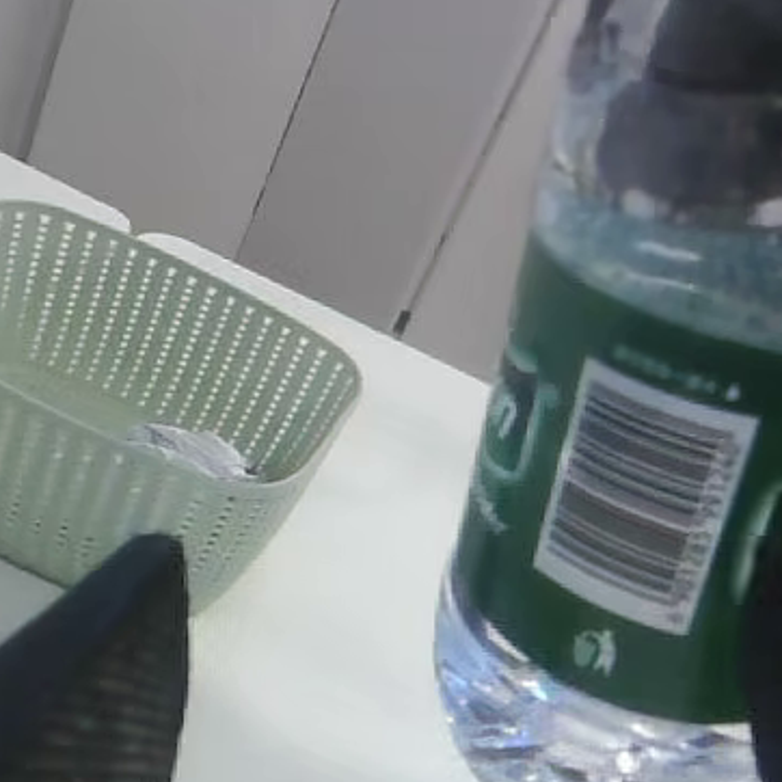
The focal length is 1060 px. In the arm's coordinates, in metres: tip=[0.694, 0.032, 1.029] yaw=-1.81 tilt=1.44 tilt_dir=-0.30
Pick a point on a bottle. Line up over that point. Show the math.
Bottle: at (707, 407)
Spot straight below the gripper: below the picture
Offset right in the picture ≈ 0.018 m
Offset up in the picture ≈ 0.013 m
Picture right, in the arm's axes = (cos(yaw), sin(yaw)) = (cos(-1.81), sin(-1.81)) = (-0.237, -0.972)
Picture up, in the arm's axes = (-sin(yaw), cos(yaw)) = (0.972, -0.237)
Move = offset right × picture right + offset up × picture up = 0.018 × (-0.237, -0.972) + 0.013 × (0.972, -0.237) = (0.008, -0.021) m
Target = tip + move = (0.694, 0.032) + (0.008, -0.021) = (0.702, 0.011) m
Distance to move = √(0.008² + (-0.021)²) = 0.022 m
Lined up to begin with (within 0.02 m)? 0.022 ≥ 0.02, so no
